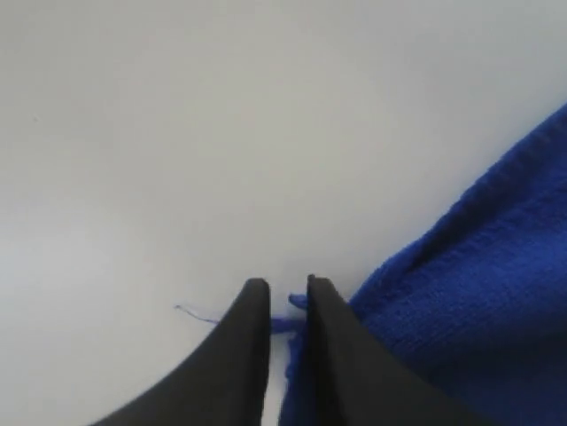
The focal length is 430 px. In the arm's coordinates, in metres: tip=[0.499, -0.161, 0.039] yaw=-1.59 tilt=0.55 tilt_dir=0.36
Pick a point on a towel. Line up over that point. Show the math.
Towel: pixel (478, 292)
Going straight down, the gripper lands at: (302, 301)
Offset right in the picture ≈ 0.049 m
Offset up in the picture ≈ 0.006 m
Picture right, in the arm's axes = (cos(yaw), sin(yaw)) = (cos(-1.59), sin(-1.59)) = (-0.019, -1.000)
Picture up, in the arm's axes = (-sin(yaw), cos(yaw)) = (1.000, -0.019)
Move = offset right · picture right + offset up · picture up = 0.049 · (-0.019, -1.000) + 0.006 · (1.000, -0.019) = (0.005, -0.049) m
New position = tip + move = (0.499, -0.161) + (0.005, -0.049) = (0.504, -0.210) m
Length of the move = √(0.005² + (-0.049)²) = 0.049 m
Lined up already (within 0.02 m)? 0.049 ≥ 0.02, so no
